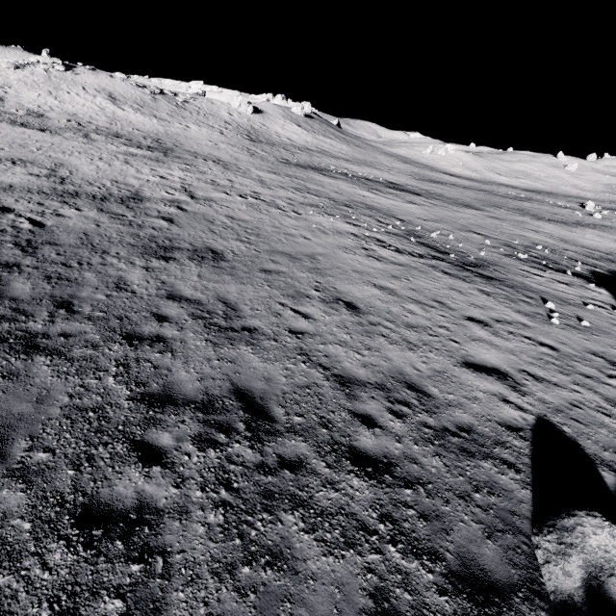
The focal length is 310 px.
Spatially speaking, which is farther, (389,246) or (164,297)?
(389,246)

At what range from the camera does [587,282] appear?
18.5 m

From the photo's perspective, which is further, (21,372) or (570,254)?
(570,254)

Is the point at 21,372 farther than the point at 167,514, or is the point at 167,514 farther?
the point at 21,372

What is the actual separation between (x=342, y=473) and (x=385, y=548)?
1.22 m

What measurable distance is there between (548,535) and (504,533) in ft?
2.32

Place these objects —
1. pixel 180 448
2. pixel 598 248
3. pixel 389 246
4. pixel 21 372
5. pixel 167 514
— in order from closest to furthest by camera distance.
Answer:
pixel 167 514
pixel 180 448
pixel 21 372
pixel 389 246
pixel 598 248

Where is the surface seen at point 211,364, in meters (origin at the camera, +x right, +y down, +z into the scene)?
(-2.23, 1.30, 7.10)

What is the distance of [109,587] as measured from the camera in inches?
139

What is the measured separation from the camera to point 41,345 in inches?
261

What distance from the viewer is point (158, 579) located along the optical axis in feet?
12.0

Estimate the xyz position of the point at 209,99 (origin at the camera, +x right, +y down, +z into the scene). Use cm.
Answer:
(-1838, -3882, 5738)

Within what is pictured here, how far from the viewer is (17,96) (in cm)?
3450

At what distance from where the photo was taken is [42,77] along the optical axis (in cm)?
4153

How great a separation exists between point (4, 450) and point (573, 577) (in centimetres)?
856

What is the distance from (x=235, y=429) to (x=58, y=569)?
2.75m

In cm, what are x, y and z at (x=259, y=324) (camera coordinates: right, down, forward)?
(-141, 49, 891)

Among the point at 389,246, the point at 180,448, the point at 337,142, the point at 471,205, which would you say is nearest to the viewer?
the point at 180,448

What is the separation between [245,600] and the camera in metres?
3.66

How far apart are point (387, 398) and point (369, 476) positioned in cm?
219

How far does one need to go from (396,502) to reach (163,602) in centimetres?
348

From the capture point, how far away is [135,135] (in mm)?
32531

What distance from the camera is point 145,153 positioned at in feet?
87.1
